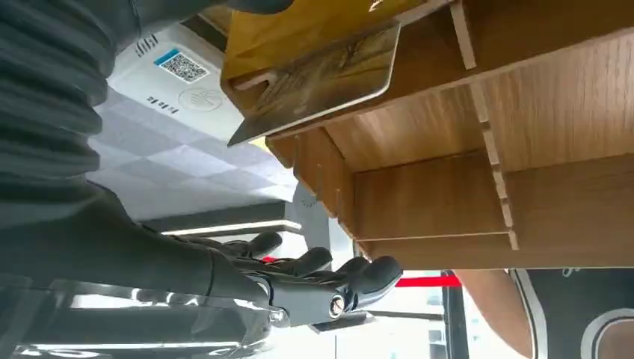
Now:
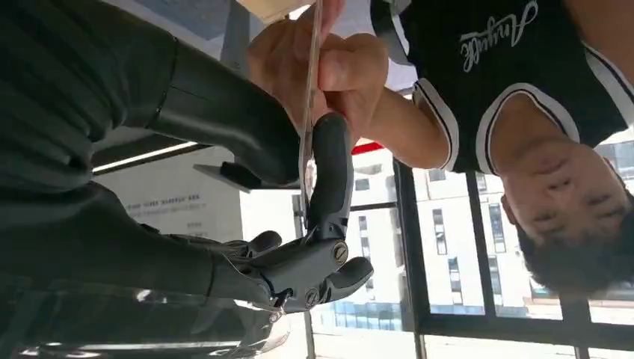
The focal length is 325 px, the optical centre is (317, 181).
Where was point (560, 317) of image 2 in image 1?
out of view
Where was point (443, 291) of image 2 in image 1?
out of view
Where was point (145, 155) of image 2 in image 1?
[187, 232]
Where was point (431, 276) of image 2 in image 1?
out of view
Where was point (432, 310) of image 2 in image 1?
out of view
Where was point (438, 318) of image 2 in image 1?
out of view
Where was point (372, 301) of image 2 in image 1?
out of view
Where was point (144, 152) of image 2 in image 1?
[187, 228]
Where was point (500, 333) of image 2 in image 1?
out of view
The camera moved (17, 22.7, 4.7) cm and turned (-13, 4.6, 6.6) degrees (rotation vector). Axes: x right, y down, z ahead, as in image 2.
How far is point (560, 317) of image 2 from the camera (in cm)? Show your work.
Same point in image 1: out of view, so can't triangulate
Depth ≈ 276.5 cm
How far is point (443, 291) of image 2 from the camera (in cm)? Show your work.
Same point in image 1: out of view, so can't triangulate
Depth ≈ 323.0 cm
